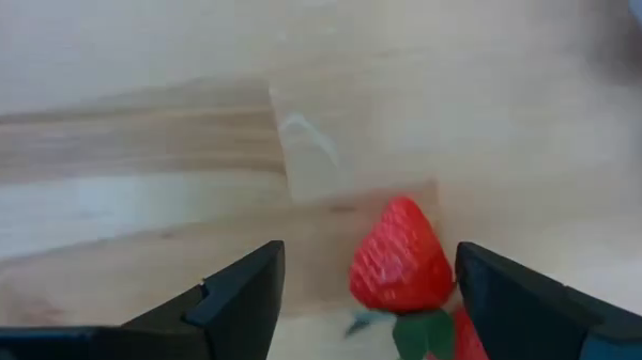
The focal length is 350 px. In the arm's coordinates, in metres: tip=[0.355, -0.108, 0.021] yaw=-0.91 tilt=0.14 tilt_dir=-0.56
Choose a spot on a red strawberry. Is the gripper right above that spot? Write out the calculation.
Red strawberry: at (399, 272)
Going straight down, the gripper lands at: (372, 255)
Gap right in the image ≈ 0.007 m
Gap up in the image ≈ -0.003 m
Image right, in the arm's axes = (cos(yaw), sin(yaw)) = (cos(-0.91), sin(-0.91)) = (0.614, -0.790)
Image up, in the arm's axes = (-sin(yaw), cos(yaw)) = (0.790, 0.614)
Move = gap right × image right + gap up × image up = 0.007 × (0.614, -0.790) + (-0.003) × (0.790, 0.614) = (0.002, -0.007) m
New position = tip + move = (0.355, -0.108) + (0.002, -0.007) = (0.357, -0.115) m
Length of the move = √(0.002² + (-0.007)²) = 0.007 m
Lined up (within 0.02 m)? 0.007 < 0.02, so yes
